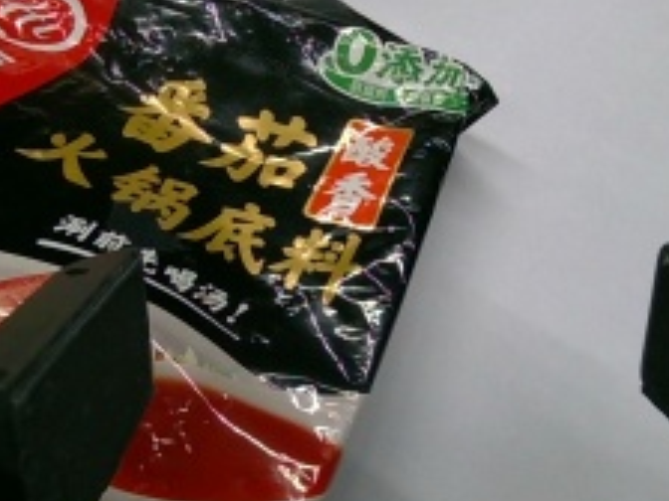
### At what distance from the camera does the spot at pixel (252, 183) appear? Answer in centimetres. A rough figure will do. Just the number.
15

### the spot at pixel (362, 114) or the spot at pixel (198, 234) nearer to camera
spot at pixel (198, 234)

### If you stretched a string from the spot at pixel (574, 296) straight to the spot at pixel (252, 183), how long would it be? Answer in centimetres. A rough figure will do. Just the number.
9

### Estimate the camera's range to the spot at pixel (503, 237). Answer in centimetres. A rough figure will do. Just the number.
18

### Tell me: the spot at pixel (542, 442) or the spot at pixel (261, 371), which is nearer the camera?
spot at pixel (261, 371)

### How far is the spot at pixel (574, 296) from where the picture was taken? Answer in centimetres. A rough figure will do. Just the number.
17

